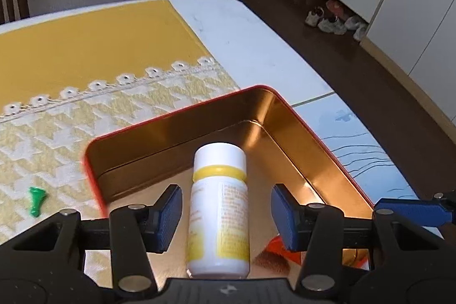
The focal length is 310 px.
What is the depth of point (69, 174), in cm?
26.5
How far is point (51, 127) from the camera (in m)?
0.293
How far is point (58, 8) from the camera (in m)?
1.030
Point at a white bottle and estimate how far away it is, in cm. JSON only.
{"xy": [217, 248], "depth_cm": 19.8}
